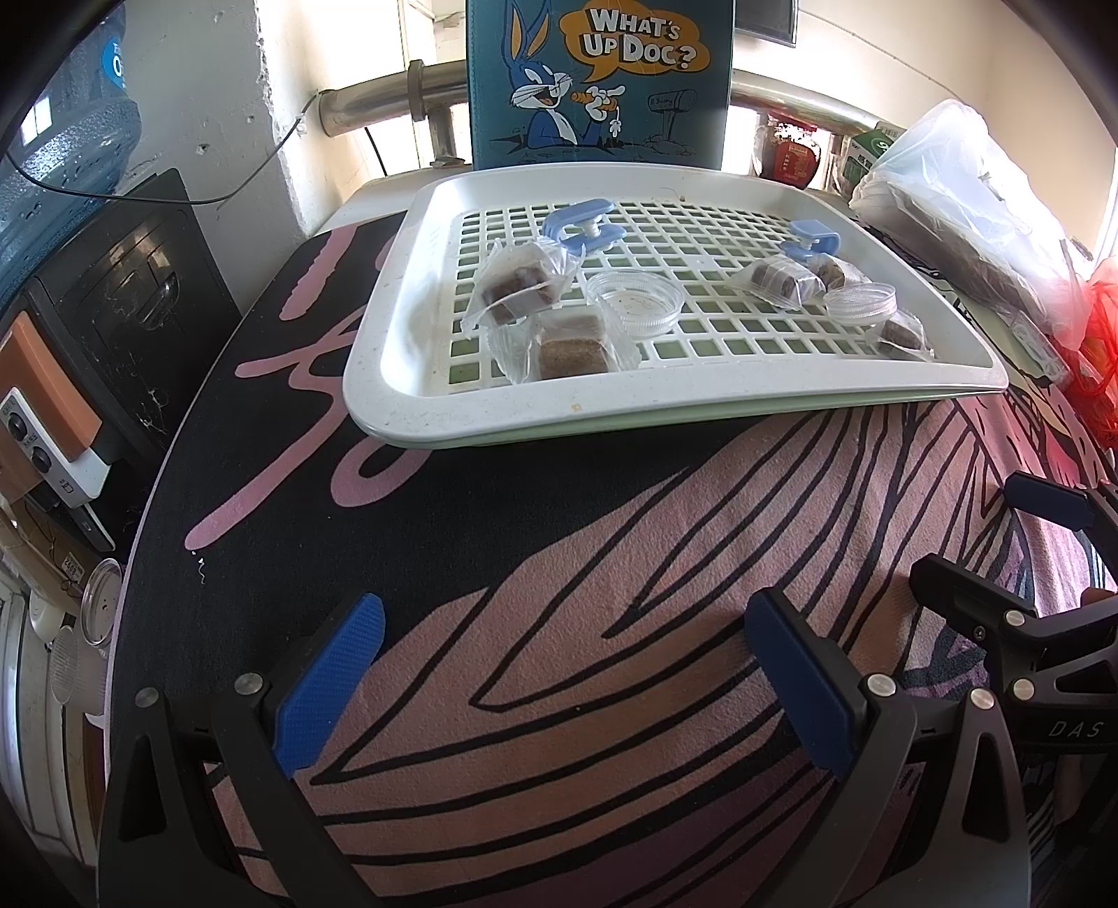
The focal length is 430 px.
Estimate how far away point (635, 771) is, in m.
0.087
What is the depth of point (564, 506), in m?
0.134
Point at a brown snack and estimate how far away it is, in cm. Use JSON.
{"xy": [568, 357], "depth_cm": 13.2}
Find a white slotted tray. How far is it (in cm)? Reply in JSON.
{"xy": [420, 383], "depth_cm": 14.5}
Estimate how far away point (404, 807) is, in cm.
7.9
